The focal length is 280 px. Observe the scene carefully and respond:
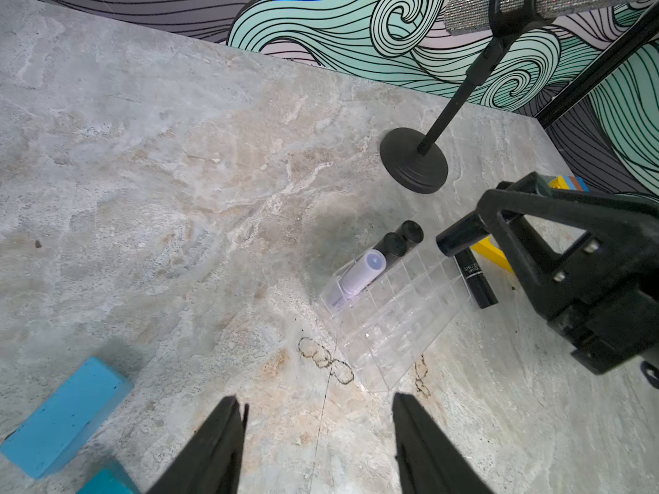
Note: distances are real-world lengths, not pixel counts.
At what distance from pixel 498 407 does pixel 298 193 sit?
0.312 m

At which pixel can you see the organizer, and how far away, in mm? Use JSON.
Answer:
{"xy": [394, 326], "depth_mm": 298}

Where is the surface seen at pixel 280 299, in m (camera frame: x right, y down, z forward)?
(-0.048, 0.048, 0.269)

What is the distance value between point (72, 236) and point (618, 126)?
36.45 inches

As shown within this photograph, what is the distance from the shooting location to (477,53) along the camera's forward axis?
21.68 inches

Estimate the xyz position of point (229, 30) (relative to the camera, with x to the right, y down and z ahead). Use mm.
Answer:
(-153, -308, 421)

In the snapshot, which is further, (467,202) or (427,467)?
(467,202)

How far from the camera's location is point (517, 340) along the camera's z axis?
352mm

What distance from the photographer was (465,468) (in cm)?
6.2

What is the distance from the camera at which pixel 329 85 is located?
452 millimetres

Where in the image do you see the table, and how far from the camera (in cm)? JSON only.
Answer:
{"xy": [167, 180], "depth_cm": 28.2}

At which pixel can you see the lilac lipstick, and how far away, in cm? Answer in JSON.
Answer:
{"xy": [361, 272], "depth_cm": 19.6}

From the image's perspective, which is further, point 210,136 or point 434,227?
point 434,227

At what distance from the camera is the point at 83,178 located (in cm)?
25.3

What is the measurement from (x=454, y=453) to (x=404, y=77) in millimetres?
608

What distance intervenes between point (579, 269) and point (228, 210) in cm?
28.4

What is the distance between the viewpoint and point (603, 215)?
0.153m

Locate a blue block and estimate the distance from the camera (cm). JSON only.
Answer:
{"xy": [64, 416], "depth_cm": 15.9}

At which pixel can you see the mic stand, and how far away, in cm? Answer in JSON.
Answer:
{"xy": [412, 161], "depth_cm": 40.6}

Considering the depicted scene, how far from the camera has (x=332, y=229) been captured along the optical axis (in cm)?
32.7

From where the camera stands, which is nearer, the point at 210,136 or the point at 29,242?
the point at 29,242

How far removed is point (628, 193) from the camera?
590mm
